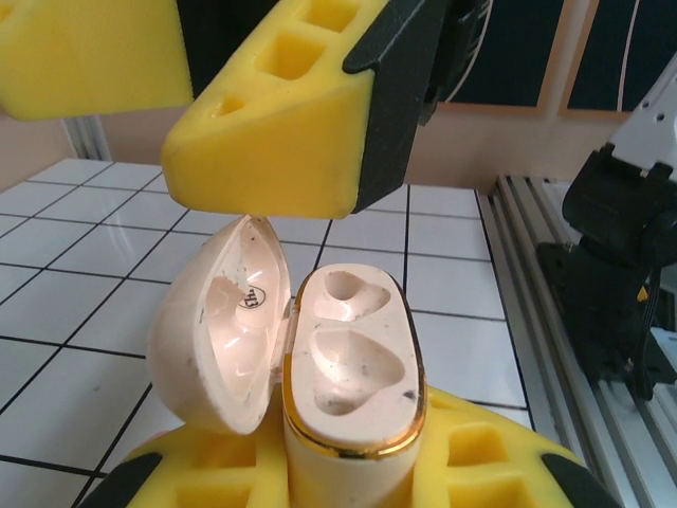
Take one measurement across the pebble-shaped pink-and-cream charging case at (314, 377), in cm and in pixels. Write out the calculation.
Real size ~ 4.0 cm
Edges: (159, 308), (421, 425)
Size in the image = sqrt((421 - 159)**2 + (425 - 308)**2) = 287 px
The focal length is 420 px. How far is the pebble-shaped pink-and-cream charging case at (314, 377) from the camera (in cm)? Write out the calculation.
Distance from the camera = focal length * real size / size in the image = 420 * 4.0 / 287 = 5.9 cm
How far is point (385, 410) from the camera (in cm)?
6.0
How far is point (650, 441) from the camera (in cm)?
30.1
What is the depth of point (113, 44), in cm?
10.6
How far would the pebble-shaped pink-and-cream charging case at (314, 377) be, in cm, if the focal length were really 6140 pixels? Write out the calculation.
Distance from the camera = focal length * real size / size in the image = 6140 * 4.0 / 287 = 85.6 cm
